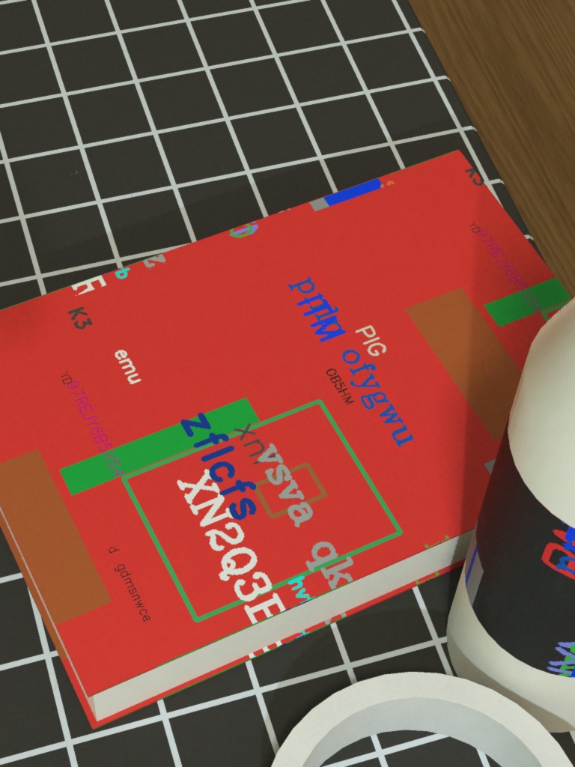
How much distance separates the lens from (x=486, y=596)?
42.4 centimetres

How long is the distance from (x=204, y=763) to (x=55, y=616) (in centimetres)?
6.2

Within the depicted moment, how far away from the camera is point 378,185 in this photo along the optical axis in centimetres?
55.1

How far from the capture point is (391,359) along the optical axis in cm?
50.6

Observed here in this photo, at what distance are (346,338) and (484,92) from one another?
108.5cm

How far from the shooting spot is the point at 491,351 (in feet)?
1.675

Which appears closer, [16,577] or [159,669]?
[159,669]

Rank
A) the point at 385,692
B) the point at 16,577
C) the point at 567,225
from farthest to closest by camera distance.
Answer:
the point at 567,225 → the point at 16,577 → the point at 385,692

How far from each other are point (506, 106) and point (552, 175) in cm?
9.8

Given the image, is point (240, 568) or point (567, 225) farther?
point (567, 225)

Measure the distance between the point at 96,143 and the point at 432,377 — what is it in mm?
174

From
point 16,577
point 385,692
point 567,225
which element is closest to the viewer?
point 385,692

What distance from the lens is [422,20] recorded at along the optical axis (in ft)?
5.251

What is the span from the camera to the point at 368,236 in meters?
0.537

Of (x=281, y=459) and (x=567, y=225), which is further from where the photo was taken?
(x=567, y=225)

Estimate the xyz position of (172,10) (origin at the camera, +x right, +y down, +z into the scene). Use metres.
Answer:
(-0.048, -0.154, 0.634)

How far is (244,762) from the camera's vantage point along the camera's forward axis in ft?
1.478

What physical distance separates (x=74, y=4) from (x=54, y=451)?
23.5 cm

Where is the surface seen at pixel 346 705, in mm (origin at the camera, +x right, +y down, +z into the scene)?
(17, 92, 437)

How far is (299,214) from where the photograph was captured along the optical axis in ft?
1.774

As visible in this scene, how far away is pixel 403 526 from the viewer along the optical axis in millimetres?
470

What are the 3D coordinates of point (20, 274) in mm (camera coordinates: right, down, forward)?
(-96, -39, 551)

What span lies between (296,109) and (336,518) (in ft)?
0.660
